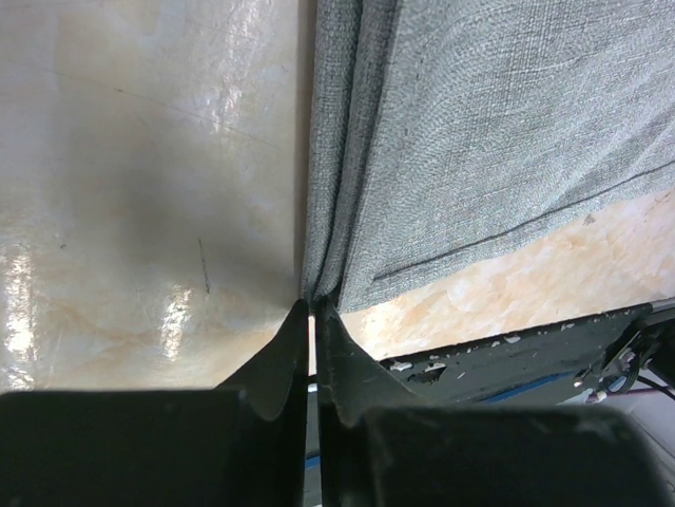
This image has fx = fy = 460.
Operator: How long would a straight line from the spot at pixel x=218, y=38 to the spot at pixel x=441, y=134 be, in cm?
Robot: Around 7.0 cm
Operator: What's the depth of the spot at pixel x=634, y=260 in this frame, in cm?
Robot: Around 30.3 cm
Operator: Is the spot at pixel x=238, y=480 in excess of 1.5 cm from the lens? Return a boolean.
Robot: True
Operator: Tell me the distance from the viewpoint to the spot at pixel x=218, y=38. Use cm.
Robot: Around 8.6 cm
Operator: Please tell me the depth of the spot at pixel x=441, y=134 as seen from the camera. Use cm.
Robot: Around 13.1 cm
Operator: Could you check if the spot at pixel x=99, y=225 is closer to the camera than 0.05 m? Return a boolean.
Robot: False
